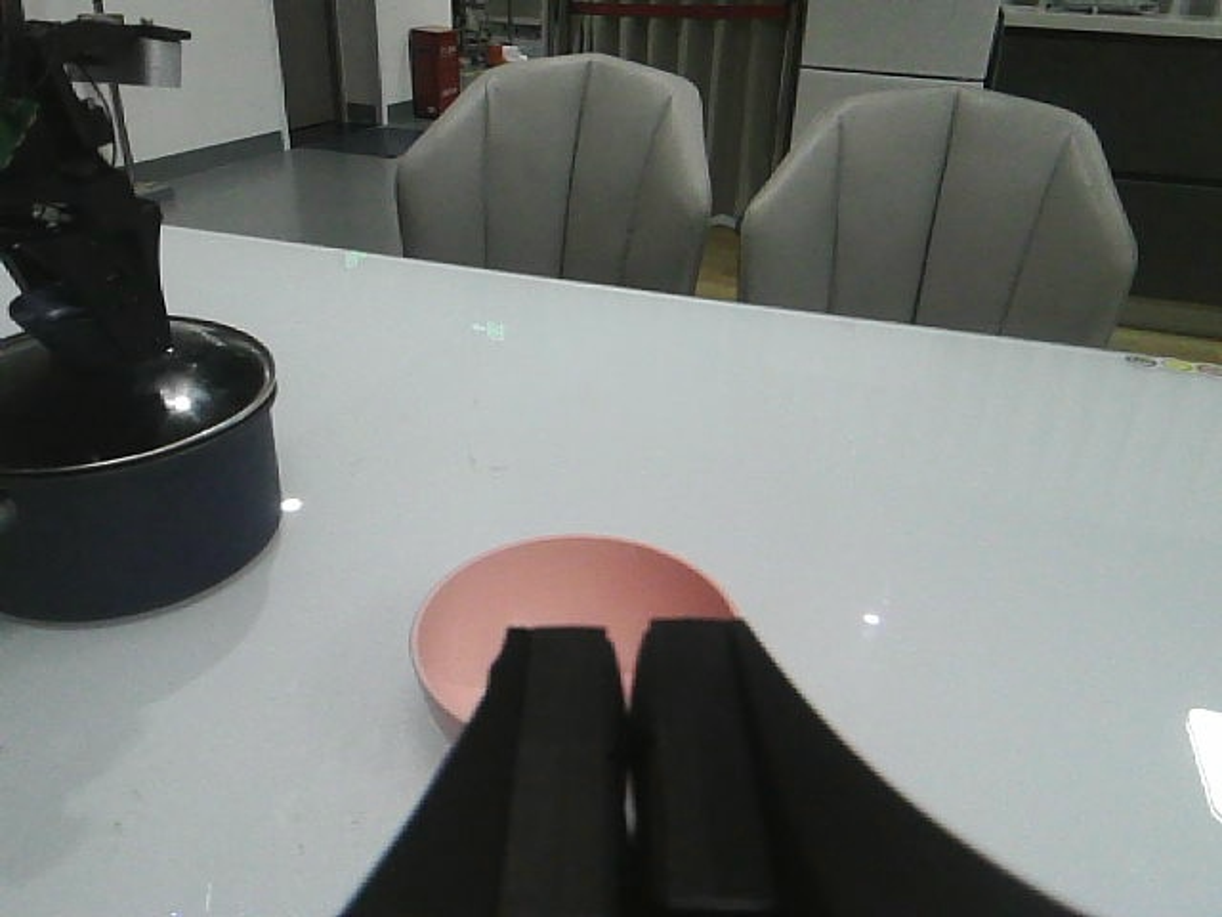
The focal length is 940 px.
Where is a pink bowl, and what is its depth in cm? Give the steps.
Location: (556, 612)
Edges: (413, 657), (716, 585)
Apparent size = √((716 − 413)² + (657 − 585)²) = 311 px
Actual size ≈ 13.8 cm
Distance from the camera = focal length × actual size ÷ apparent size = 940 × 13.8 ÷ 311 = 41.7 cm
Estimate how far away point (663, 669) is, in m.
0.102
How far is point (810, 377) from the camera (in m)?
0.783
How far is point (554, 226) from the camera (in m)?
1.441
